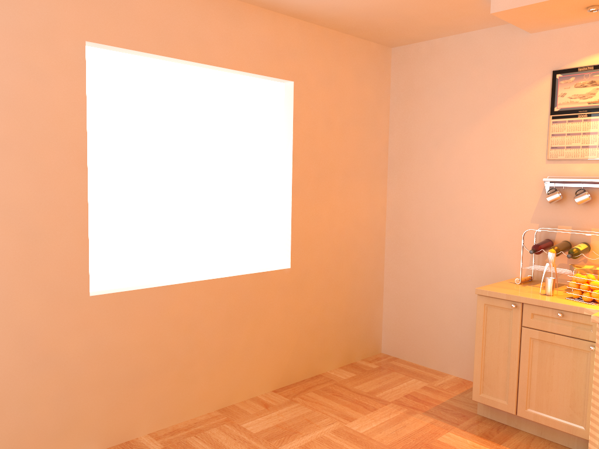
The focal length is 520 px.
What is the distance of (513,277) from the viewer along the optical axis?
379 cm

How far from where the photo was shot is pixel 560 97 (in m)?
3.50

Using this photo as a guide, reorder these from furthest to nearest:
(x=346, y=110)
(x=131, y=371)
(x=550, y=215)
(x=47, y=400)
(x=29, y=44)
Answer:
1. (x=346, y=110)
2. (x=550, y=215)
3. (x=131, y=371)
4. (x=47, y=400)
5. (x=29, y=44)

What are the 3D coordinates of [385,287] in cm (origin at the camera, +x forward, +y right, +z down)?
(465, 77, 57)

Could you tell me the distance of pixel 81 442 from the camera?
286 centimetres

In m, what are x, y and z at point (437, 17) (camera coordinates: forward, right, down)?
(3.62, 0.96, -1.45)

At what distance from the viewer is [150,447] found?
299 cm

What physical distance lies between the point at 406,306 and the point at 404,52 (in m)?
2.16

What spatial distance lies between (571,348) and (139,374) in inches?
98.8

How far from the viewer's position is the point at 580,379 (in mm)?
2935

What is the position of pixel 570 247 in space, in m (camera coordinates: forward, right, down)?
(3.45, 1.80, 0.15)

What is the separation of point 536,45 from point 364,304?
2.38 m

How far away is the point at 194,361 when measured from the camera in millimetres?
3332

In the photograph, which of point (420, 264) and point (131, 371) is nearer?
point (131, 371)

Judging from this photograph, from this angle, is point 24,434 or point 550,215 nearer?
point 24,434

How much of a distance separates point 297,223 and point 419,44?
1831mm

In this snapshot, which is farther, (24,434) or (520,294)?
(520,294)

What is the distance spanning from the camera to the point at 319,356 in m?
4.14

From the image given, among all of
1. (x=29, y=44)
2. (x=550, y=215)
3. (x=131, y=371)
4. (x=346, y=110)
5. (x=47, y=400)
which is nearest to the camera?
(x=29, y=44)

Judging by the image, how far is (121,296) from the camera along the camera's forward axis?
2.96m

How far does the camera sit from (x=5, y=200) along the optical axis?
99.0 inches

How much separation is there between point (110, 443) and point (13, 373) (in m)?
0.73

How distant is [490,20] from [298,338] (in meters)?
2.70
